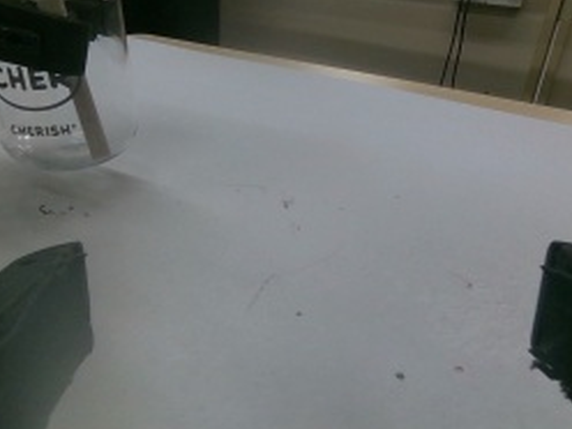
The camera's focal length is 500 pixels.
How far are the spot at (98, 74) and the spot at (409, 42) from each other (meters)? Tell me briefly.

Going straight from the spot at (98, 74) to the spot at (409, 42) covers 1.392 meters.

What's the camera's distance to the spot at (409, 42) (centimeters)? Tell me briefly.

Looking through the camera, the spot at (409, 42) is about 148.3 centimeters away.

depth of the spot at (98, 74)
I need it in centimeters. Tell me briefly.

From the lens, the spot at (98, 74) is about 23.7 centimeters away.

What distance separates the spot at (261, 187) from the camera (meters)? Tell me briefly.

The spot at (261, 187) sits 0.290 meters from the camera.

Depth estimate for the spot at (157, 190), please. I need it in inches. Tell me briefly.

Relative to the camera, the spot at (157, 190) sits at a depth of 11.2 inches.

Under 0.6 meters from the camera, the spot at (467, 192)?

yep

